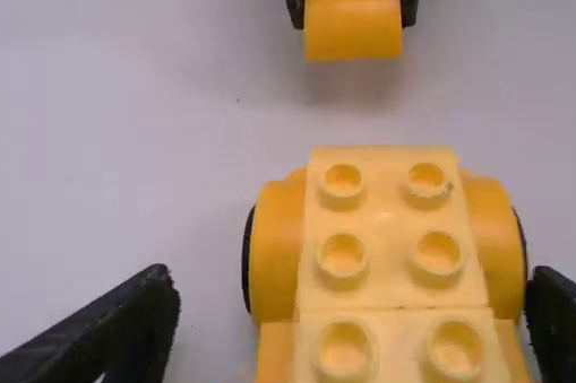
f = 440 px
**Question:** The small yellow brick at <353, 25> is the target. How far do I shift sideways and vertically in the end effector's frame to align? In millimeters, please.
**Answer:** 2 mm right, 41 mm up

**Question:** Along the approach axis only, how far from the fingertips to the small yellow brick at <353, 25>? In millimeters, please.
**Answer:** ~71 mm

